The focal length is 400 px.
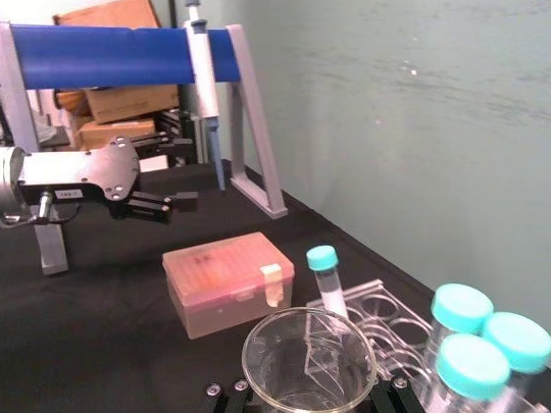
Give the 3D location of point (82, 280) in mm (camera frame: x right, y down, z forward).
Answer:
(-226, 87, 473)

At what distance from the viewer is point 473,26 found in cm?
63.0

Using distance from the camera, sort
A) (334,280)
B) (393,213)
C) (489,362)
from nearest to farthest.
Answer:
1. (489,362)
2. (334,280)
3. (393,213)

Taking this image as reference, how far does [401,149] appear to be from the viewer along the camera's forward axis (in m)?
0.82

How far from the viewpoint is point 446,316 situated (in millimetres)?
243

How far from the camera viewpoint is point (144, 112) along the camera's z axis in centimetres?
176.1

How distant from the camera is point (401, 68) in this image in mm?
776

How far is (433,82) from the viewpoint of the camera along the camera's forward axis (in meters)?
0.72

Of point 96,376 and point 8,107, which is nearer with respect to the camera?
point 96,376

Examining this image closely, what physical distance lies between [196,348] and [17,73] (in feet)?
1.15

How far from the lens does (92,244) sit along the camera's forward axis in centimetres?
54.8

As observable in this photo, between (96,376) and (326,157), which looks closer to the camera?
(96,376)

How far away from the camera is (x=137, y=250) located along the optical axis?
53.6cm

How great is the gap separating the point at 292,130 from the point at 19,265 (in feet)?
2.70

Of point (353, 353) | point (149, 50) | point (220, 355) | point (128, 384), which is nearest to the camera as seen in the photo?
point (353, 353)

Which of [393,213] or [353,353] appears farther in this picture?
[393,213]

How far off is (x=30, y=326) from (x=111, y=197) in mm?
175

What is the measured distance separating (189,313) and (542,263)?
553 mm

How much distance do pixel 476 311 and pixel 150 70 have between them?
0.45m

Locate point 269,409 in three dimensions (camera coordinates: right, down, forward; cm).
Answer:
(-0.2, 6.4, 12.5)

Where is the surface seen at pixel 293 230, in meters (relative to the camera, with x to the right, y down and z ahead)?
(0.026, 0.036, 0.586)

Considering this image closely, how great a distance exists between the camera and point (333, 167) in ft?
3.42

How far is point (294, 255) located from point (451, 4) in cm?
49.7
